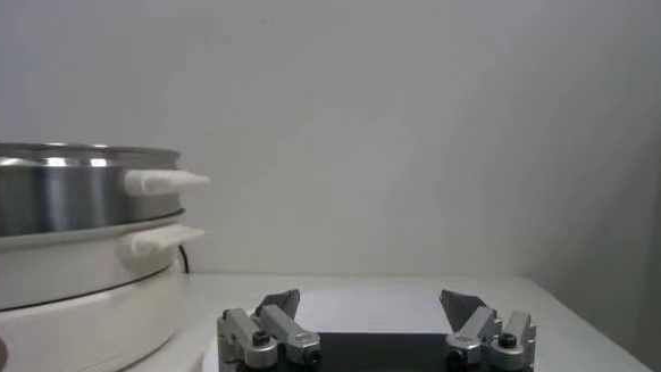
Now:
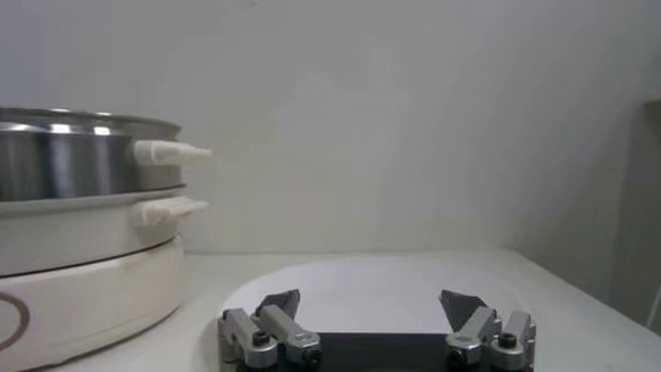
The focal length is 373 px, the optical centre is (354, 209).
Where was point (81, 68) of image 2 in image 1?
[97, 86]
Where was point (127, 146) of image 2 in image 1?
[119, 177]
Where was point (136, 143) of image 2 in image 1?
[128, 175]
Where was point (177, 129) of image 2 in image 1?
[176, 155]
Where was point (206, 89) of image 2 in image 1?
[216, 107]
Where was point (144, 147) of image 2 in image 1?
[135, 179]
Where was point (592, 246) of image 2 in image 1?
[617, 277]
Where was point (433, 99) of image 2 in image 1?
[447, 119]
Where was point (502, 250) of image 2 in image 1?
[518, 279]
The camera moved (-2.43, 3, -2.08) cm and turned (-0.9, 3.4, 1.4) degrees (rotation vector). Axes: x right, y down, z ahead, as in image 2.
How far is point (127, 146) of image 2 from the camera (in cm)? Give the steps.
Same point in image 1: (119, 177)
Lens distortion: small
Corrected for the turn = (119, 177) rotated by (0.9, -3.4, -1.4) degrees = (86, 176)
Parallax in x = 86 − 127 = -41 px
Pixels from centre = 86 − 354 = -268 px
Depth = (focal length × move right − pixels from centre × move ahead) ÷ parallax = (373 × (-2.43) − (-268) × (-2.08)) ÷ (-41) = (-906.39 − 557.44) ÷ (-41) = -1463.83 ÷ (-41) = 35.7 cm
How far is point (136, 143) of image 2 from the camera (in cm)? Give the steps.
Same point in image 1: (128, 175)
Lens distortion: small
Corrected for the turn = (128, 175) rotated by (0.9, -3.4, -1.4) degrees = (95, 174)
Parallax in x = 95 − 136 = -41 px
Pixels from centre = 95 − 354 = -259 px
Depth = (focal length × move right − pixels from centre × move ahead) ÷ parallax = (373 × (-2.43) − (-259) × (-2.08)) ÷ (-41) = (-906.39 − 538.72) ÷ (-41) = -1445.11 ÷ (-41) = 35.2 cm
